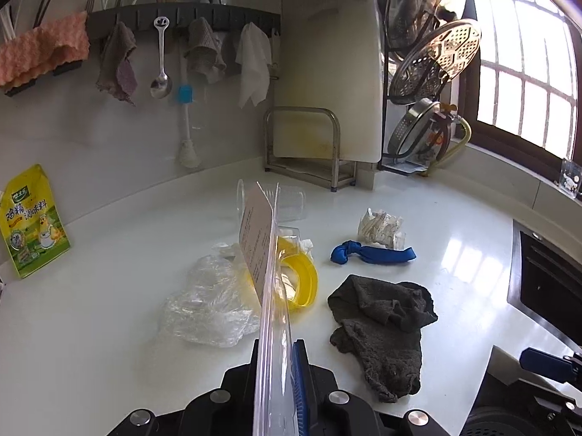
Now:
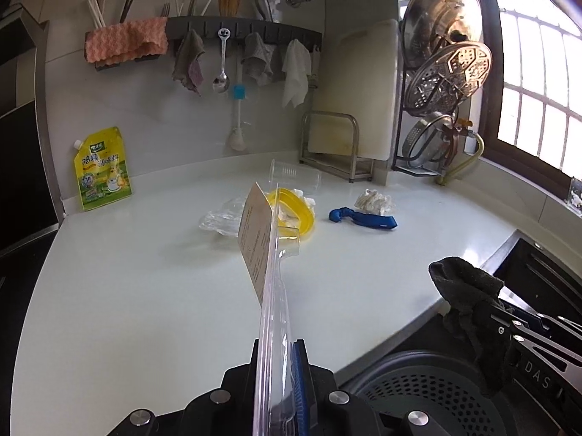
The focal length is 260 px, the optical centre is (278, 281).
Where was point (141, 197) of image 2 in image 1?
[83, 248]
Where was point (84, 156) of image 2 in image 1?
[7, 209]
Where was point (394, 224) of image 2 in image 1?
[412, 256]
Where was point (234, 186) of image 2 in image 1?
[193, 219]
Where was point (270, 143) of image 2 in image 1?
[228, 153]
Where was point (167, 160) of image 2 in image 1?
[106, 194]
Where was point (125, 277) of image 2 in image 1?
[81, 412]
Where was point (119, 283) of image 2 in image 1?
[76, 423]
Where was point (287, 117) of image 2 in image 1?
[246, 118]
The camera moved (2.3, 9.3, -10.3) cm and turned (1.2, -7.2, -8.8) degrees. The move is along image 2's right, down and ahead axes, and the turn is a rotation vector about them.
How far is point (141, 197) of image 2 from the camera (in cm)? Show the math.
In image 1: (83, 248)
Lens distortion: too large to triangulate
Depth by eye ≈ 49.5 cm
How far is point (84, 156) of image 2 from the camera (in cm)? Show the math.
In image 1: (7, 209)
Lens distortion: too large to triangulate
Depth by eye ≈ 40.6 cm
